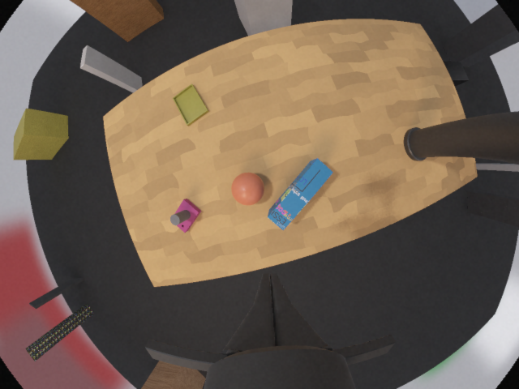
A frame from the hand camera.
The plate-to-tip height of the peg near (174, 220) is 0.06 m.
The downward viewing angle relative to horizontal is 82 deg.
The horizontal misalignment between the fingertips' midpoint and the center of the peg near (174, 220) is 0.22 m.
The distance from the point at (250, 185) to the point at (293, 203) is 0.09 m.
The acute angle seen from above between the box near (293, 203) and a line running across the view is 50 deg.
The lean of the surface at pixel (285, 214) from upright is 90 deg.
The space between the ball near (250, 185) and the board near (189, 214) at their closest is 0.10 m.
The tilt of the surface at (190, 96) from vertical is 89 deg.
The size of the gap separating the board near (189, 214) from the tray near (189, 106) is 0.18 m.
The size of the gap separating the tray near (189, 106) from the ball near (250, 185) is 0.18 m.
